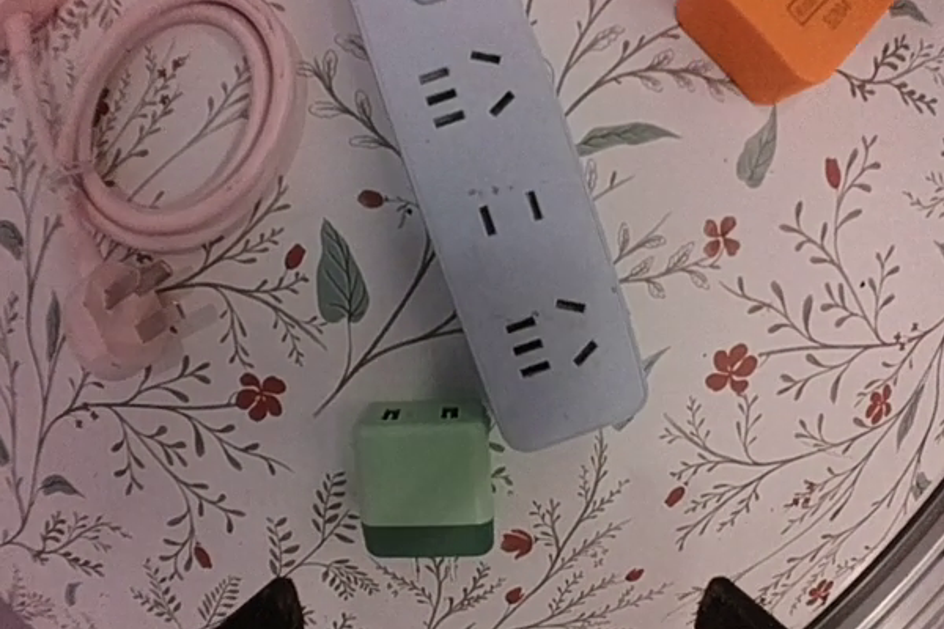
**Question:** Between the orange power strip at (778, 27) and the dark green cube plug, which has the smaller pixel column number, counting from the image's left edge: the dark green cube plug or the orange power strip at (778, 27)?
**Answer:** The dark green cube plug

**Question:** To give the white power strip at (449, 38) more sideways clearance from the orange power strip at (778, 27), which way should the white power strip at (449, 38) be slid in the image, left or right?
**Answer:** Left

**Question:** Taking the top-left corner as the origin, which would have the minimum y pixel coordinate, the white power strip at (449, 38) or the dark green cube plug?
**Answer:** The white power strip

